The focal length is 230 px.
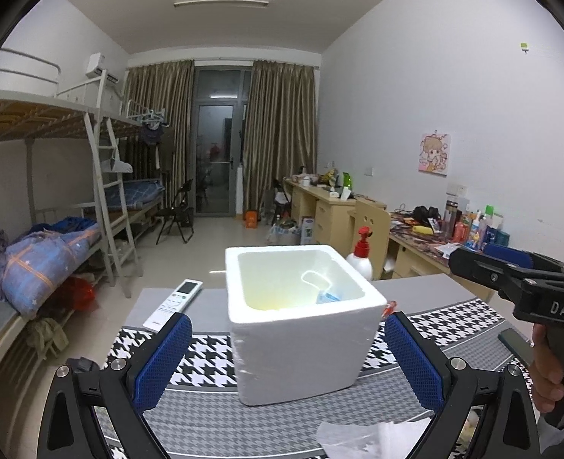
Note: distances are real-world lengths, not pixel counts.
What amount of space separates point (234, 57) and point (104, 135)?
7.710 feet

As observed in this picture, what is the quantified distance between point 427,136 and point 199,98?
3.46 m

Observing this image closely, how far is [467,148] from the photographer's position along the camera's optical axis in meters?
1.07

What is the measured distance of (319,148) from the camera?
3.64 metres

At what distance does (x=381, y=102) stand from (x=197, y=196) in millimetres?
3137

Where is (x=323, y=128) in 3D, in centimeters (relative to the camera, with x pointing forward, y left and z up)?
(343.0, -64.6, 159.8)

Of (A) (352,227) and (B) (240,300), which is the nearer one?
(B) (240,300)

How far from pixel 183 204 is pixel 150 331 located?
3057 millimetres

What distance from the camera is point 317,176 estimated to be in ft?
10.34

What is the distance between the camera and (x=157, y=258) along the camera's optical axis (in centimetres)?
227.5

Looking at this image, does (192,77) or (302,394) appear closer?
(302,394)

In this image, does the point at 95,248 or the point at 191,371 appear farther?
the point at 95,248

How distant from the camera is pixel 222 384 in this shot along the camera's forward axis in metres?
0.28

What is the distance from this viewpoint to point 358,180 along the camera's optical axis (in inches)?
98.01

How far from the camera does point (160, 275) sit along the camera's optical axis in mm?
1953

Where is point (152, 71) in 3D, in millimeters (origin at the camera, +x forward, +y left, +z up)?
(2813, 2172, 2692)

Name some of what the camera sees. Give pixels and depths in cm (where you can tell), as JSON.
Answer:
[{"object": "white foam box", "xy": [301, 323], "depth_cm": 21.1}, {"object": "clear plastic bag", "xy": [373, 445]}, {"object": "white remote", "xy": [174, 304], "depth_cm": 42.2}]

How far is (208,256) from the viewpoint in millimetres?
2438
